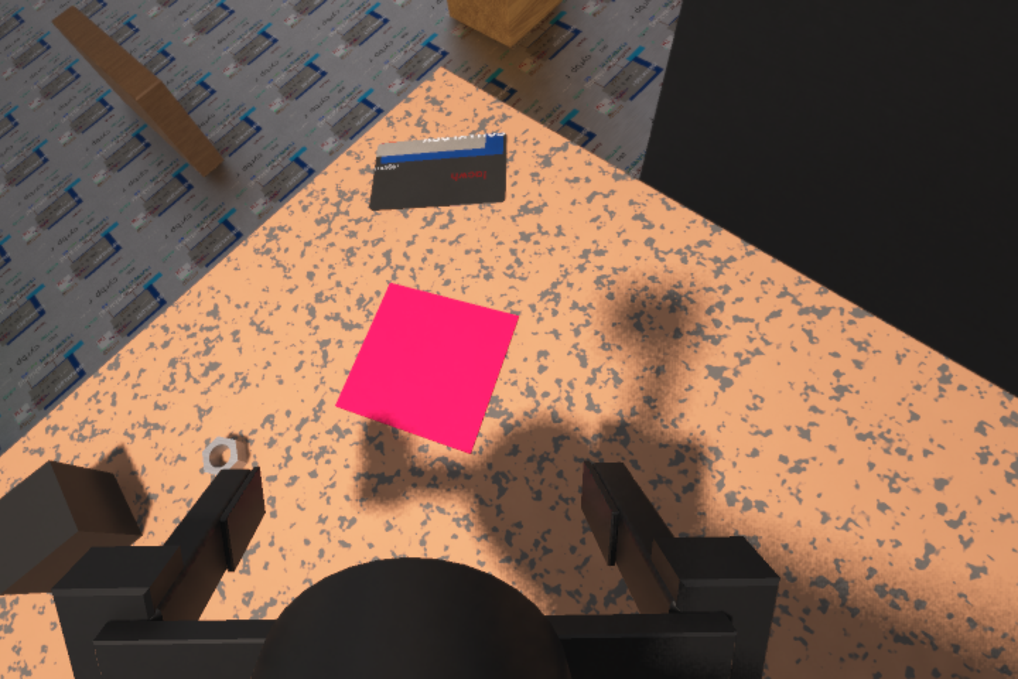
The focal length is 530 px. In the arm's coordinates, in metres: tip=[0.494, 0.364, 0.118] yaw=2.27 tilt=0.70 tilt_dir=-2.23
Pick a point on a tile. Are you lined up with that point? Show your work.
Tile: pixel (429, 365)
Going straight down, the gripper lands at: (460, 510)
Offset right in the picture ≈ -0.014 m
Offset up in the picture ≈ 0.075 m
Picture right, in the arm's axes = (cos(yaw), sin(yaw)) = (cos(2.27), sin(2.27)) = (-0.644, 0.765)
Picture up, in the arm's axes = (-sin(yaw), cos(yaw)) = (-0.765, -0.644)
Move = offset right × picture right + offset up × picture up = -0.014 × (-0.644, 0.765) + 0.075 × (-0.765, -0.644) = (-0.048, -0.059) m
Goal = tip + move = (0.494, 0.364) + (-0.048, -0.059) = (0.446, 0.305) m
Distance to move = √((-0.048)² + (-0.059)²) = 0.076 m
Lined up (within 0.02 m)? 0.076 ≥ 0.02, so no
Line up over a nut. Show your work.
Nut: pixel (218, 450)
Going straight down, the gripper lands at: (460, 510)
Offset right in the picture ≈ -0.130 m
Offset up in the picture ≈ 0.035 m
Picture right, in the arm's axes = (cos(yaw), sin(yaw)) = (cos(2.27), sin(2.27)) = (-0.644, 0.765)
Picture up, in the arm's axes = (-sin(yaw), cos(yaw)) = (-0.765, -0.644)
Move = offset right × picture right + offset up × picture up = -0.130 × (-0.644, 0.765) + 0.035 × (-0.765, -0.644) = (0.057, -0.122) m
Goal = tip + move = (0.494, 0.364) + (0.057, -0.122) = (0.551, 0.242) m
Distance to move = √(0.057² + (-0.122)²) = 0.135 m
Lined up already (within 0.02 m)? 0.135 ≥ 0.02, so no
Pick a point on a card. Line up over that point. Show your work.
Card: pixel (440, 173)
Going straight down, the gripper lands at: (460, 510)
Offset right in the picture ≈ -0.006 m
Offset up in the picture ≈ 0.205 m
Picture right, in the arm's axes = (cos(yaw), sin(yaw)) = (cos(2.27), sin(2.27)) = (-0.644, 0.765)
Picture up, in the arm's axes = (-sin(yaw), cos(yaw)) = (-0.765, -0.644)
Move = offset right × picture right + offset up × picture up = -0.006 × (-0.644, 0.765) + 0.205 × (-0.765, -0.644) = (-0.153, -0.137) m
Goal = tip + move = (0.494, 0.364) + (-0.153, -0.137) = (0.341, 0.227) m
Distance to move = √((-0.153)² + (-0.137)²) = 0.205 m
Lined up already (within 0.02 m)? 0.205 ≥ 0.02, so no
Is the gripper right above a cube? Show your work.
Cube: pixel (53, 525)
Going straight down, the gripper lands at: (460, 510)
Offset right in the picture ≈ -0.185 m
Offset up in the picture ≈ -0.004 m
Picture right, in the arm's axes = (cos(yaw), sin(yaw)) = (cos(2.27), sin(2.27)) = (-0.644, 0.765)
Picture up, in the arm's axes = (-sin(yaw), cos(yaw)) = (-0.765, -0.644)
Move = offset right × picture right + offset up × picture up = -0.185 × (-0.644, 0.765) + (-0.004) × (-0.765, -0.644) = (0.122, -0.139) m
Goal = tip + move = (0.494, 0.364) + (0.122, -0.139) = (0.616, 0.225) m
Distance to move = √(0.122² + (-0.139)²) = 0.185 m
Lined up (within 0.02 m)? 0.185 ≥ 0.02, so no
